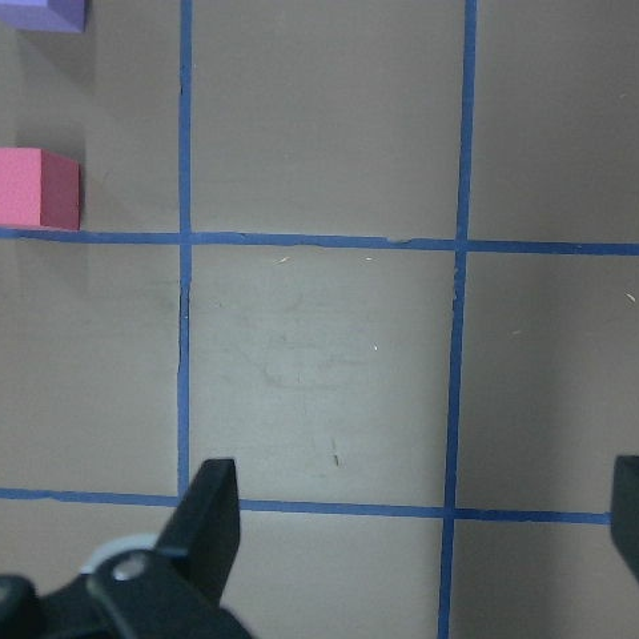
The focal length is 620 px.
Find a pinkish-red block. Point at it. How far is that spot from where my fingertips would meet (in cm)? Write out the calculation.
Where the fingertips would meet: pixel (424, 468), depth ≈ 15.9 cm
Pinkish-red block: pixel (21, 187), depth ≈ 48.1 cm
Ahead = object depth - fingertip depth = 48.1 - 15.9 = 32.2 cm
Right of the fingertips ≈ -28.9 cm
Down from the fingertips ≈ -14.0 cm
Straight-line distance = √(ahead² + right² + down²) = √(32.2² + (-28.9)² + (-14.0)²) = 45.5 cm
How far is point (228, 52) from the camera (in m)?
0.524
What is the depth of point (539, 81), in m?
0.520
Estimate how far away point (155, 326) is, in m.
0.548
